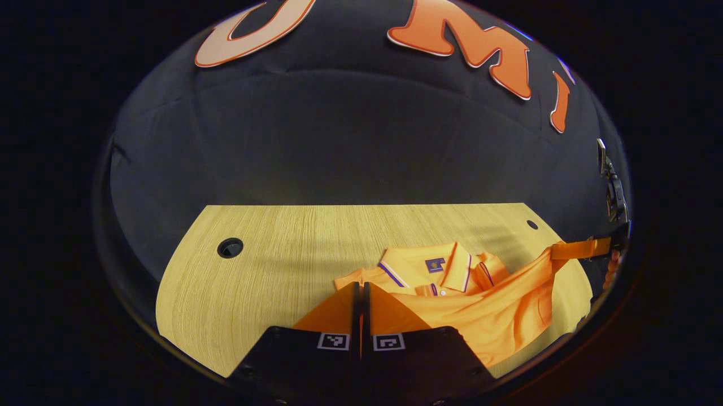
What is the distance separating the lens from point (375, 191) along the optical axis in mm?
392

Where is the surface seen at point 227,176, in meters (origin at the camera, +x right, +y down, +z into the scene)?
(-0.281, -0.072, 0.303)

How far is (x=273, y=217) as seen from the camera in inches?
13.55

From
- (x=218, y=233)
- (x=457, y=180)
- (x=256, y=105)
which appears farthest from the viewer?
(x=457, y=180)

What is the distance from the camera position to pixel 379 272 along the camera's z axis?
26.7cm

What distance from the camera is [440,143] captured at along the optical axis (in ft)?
1.072

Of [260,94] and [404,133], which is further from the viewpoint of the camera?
[404,133]

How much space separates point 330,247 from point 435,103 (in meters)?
0.354

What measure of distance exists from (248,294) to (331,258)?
15.0cm

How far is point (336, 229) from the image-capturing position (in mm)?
341

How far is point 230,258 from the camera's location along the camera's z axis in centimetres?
23.8

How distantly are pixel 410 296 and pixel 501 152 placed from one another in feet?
1.415

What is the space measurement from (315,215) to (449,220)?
0.311 m

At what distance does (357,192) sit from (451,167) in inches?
8.87

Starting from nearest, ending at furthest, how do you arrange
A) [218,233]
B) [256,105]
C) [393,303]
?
[393,303] → [256,105] → [218,233]

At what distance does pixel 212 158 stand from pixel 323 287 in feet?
1.159

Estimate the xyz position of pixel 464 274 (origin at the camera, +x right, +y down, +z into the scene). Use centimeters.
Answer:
(17.6, 13.1, 25.0)

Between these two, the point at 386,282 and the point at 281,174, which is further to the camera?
the point at 281,174

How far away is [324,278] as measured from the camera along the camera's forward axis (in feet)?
0.801

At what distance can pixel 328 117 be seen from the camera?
27.0 centimetres

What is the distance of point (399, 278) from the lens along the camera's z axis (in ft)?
0.833

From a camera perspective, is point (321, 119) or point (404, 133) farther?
point (404, 133)

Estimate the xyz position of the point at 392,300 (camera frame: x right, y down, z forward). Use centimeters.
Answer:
(2.2, 7.3, 10.7)
